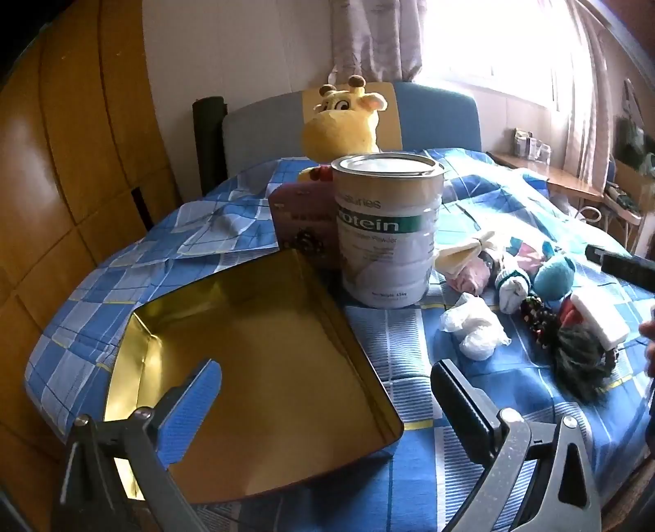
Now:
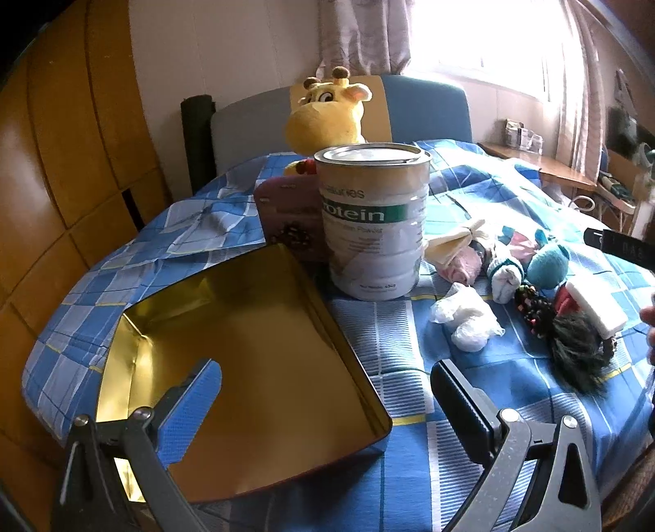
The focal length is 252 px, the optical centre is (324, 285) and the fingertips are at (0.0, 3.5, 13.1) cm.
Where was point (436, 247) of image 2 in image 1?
[446, 257]
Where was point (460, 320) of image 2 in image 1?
[469, 330]
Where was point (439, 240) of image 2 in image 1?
[450, 250]
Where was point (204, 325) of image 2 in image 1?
[215, 328]
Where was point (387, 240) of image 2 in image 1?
[400, 249]
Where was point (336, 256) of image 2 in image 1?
[349, 264]
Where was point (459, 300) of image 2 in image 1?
[468, 310]
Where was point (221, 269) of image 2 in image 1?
[233, 272]
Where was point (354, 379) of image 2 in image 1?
[365, 384]
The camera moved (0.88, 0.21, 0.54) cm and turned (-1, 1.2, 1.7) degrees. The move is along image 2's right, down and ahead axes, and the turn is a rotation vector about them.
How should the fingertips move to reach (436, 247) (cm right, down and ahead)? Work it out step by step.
In image 1: (446, 257)
Lens distortion: small
Without the rotation = (446, 257) rotated by (1, -1.2, -1.7) degrees = (439, 249)
Shift in x = 439 - 436 = 3 px, too small to triangulate
Depth ≈ 29.3 cm
Right of the camera ≈ 14.1 cm
Down from the camera ≈ -4.8 cm
Offset = (right, down, depth) - fingertips = (14.1, -4.8, 29.3) - (0.0, 3.5, 13.1) = (14.1, -8.3, 16.2) cm
Would closing now pinch that exact spot? no
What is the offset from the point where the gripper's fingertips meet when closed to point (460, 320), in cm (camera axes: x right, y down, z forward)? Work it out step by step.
In image 1: (469, 330)
Lens distortion: too large to triangulate
Depth ≈ 22.3 cm
Right of the camera ≈ 13.6 cm
Down from the camera ≈ 3.5 cm
Offset = (right, down, depth) - fingertips = (13.6, 3.5, 22.3) - (0.0, 3.5, 13.1) = (13.6, 0.0, 9.2) cm
Would closing now pinch that exact spot? no
